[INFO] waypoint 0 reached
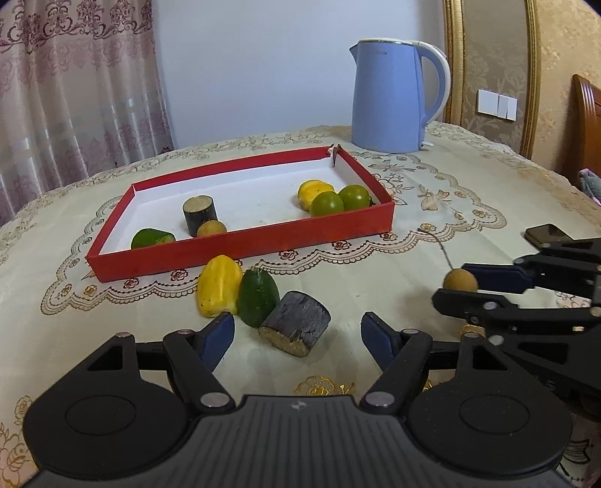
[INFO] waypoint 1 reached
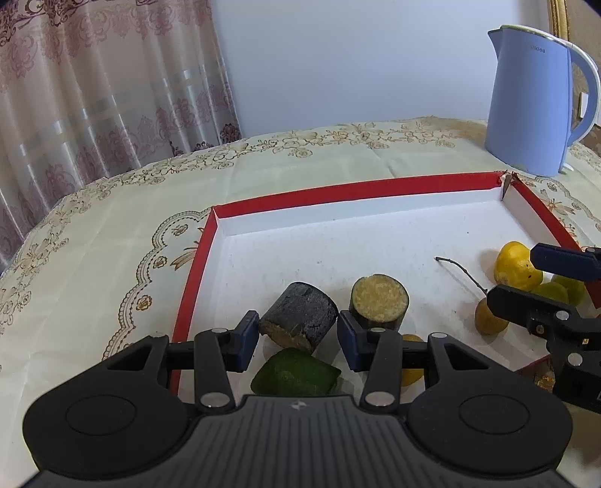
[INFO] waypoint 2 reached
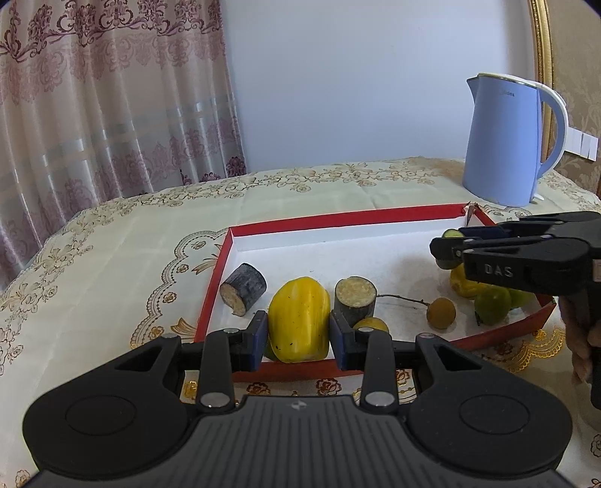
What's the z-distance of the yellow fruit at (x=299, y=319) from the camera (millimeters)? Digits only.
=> 142
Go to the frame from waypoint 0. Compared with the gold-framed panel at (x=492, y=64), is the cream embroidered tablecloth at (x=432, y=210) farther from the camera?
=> No.
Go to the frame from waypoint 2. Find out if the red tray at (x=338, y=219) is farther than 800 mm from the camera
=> No.
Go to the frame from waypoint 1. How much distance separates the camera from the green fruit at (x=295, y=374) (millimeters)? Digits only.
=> 130
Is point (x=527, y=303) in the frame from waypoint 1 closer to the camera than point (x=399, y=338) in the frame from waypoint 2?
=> Yes.
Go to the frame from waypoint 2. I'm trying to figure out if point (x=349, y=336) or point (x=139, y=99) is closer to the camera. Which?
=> point (x=349, y=336)
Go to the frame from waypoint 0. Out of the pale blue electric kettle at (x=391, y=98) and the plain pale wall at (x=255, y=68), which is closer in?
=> pale blue electric kettle
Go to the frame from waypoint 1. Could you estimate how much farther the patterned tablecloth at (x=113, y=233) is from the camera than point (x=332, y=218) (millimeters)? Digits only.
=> 55
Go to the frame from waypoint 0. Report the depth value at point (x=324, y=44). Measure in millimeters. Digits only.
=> 902
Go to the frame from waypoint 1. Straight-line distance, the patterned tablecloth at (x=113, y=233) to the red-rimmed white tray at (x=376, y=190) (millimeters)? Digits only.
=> 331
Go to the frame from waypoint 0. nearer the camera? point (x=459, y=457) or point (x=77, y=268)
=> point (x=459, y=457)
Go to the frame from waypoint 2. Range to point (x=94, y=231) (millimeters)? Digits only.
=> 454
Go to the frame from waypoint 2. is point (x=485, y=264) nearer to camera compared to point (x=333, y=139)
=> Yes.
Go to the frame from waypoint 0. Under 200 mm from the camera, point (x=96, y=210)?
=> No.
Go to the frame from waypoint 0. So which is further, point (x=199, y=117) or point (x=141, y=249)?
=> point (x=199, y=117)
